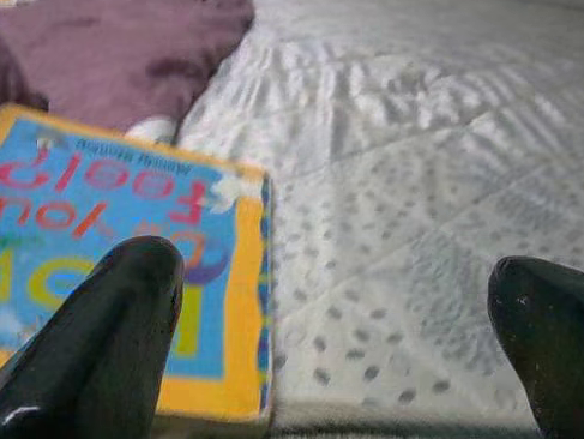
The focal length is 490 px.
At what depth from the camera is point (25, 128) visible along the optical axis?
0.960 feet

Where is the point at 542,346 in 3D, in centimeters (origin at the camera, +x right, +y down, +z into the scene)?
(4.2, 2.1, 8.0)

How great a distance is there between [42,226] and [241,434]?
13.7cm

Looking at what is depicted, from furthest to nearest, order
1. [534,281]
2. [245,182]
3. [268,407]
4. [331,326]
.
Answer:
1. [245,182]
2. [331,326]
3. [268,407]
4. [534,281]

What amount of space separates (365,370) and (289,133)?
0.25 m

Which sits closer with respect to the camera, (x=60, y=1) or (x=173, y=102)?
(x=173, y=102)

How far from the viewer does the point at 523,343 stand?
8.7cm

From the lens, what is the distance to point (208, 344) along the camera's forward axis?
0.21m

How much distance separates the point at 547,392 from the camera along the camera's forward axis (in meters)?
0.08

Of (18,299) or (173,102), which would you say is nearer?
(18,299)

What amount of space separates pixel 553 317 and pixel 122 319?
67mm

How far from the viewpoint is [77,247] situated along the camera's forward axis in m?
0.23

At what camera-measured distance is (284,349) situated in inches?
8.86

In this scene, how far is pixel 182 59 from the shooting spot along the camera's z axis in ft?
1.50

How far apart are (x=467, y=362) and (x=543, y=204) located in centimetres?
19.4

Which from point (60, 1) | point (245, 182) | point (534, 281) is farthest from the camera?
point (60, 1)

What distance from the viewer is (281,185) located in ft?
1.14

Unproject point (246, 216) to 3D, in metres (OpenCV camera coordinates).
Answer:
(-0.027, -0.001, 0.294)

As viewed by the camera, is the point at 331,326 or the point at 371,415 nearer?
the point at 371,415

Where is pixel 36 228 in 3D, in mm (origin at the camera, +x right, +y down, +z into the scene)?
(-120, 4, 234)

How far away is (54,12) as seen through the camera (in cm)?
56.5

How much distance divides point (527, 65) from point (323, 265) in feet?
2.00

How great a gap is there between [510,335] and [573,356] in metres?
0.02
